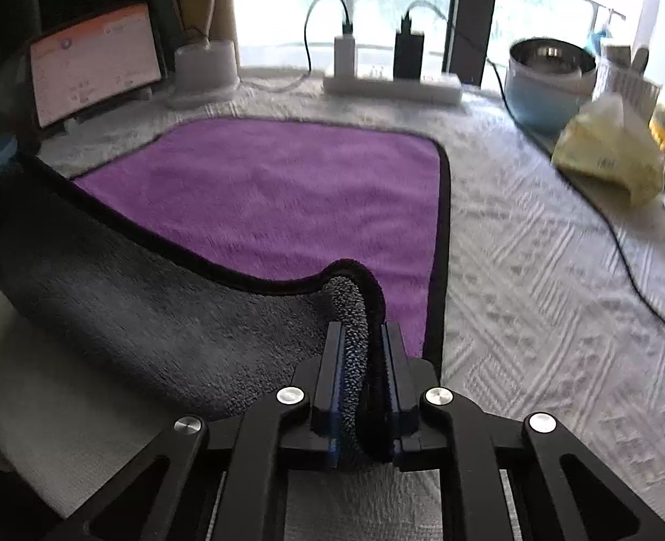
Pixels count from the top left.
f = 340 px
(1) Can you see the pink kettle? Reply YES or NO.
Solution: NO.
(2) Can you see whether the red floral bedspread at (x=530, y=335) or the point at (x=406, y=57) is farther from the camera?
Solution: No red floral bedspread visible.
(3) Relative to the camera, is the point at (x=299, y=242) nearer than the point at (x=309, y=403)? Reply YES or NO.
Solution: NO.
(4) Work out how far the towel at (x=284, y=191) is from the camera's viewpoint.
Solution: 24.3 cm.
(5) Which is further off, the point at (x=468, y=202) or the point at (x=185, y=329)?
Solution: The point at (x=468, y=202).
